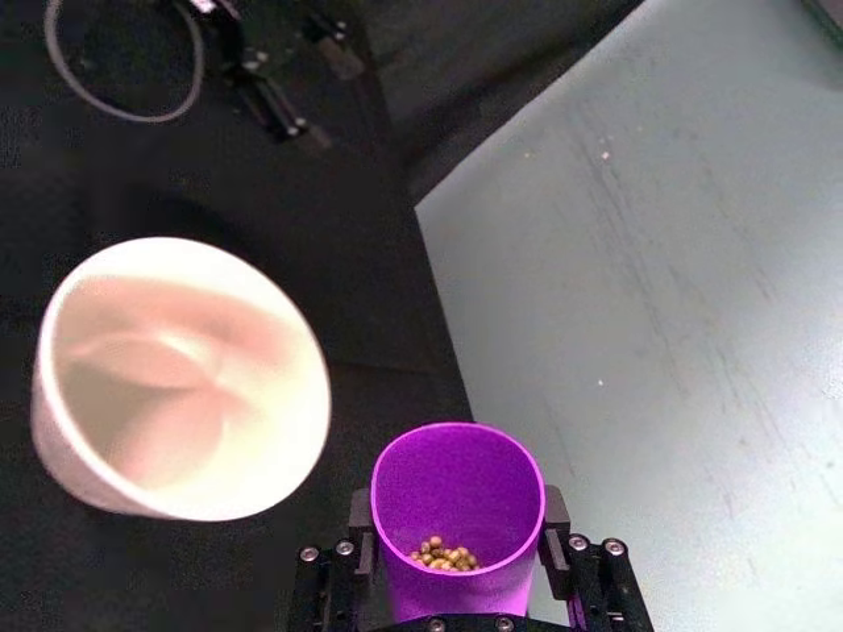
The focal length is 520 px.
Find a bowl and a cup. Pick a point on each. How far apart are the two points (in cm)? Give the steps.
Bowl: at (79, 461), depth ≈ 18.3 cm
Cup: at (455, 489), depth ≈ 17.1 cm
Gap across the image ≈ 13.3 cm
Depth gap = 18.3 - 17.1 = 1.2 cm
Total distance = sqrt(gap across the image^2 + depth gap^2) = sqrt(13.3^2 + 1.2^2) = 13.4 cm
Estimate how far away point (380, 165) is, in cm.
60.2
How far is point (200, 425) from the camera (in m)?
0.29
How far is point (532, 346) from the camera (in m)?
0.81
